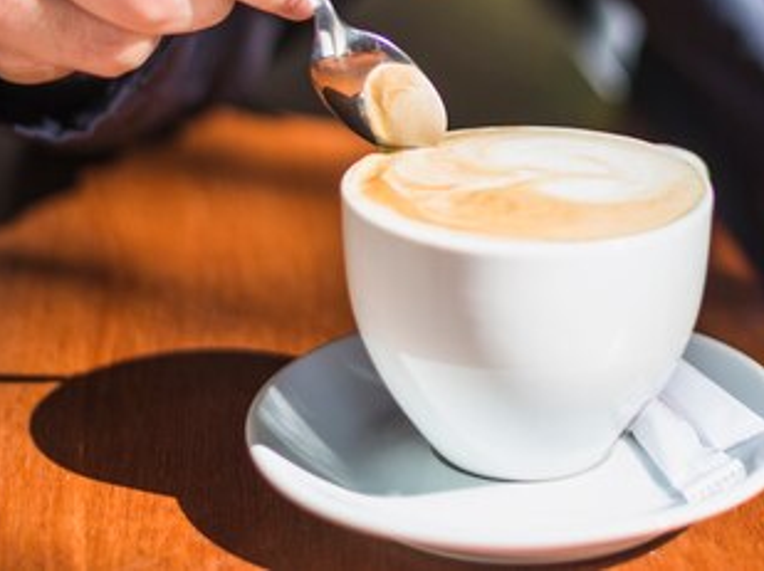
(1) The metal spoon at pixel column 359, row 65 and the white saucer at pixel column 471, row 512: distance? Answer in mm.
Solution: ~149 mm
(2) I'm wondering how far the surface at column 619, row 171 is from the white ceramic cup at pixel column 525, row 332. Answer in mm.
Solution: ~67 mm
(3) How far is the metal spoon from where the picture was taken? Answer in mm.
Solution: ~750 mm
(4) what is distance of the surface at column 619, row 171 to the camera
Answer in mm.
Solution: ~696 mm
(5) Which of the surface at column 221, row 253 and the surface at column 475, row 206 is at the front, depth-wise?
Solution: the surface at column 475, row 206
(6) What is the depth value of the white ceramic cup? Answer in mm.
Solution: ~647 mm
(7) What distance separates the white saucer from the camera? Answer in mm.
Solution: ~657 mm
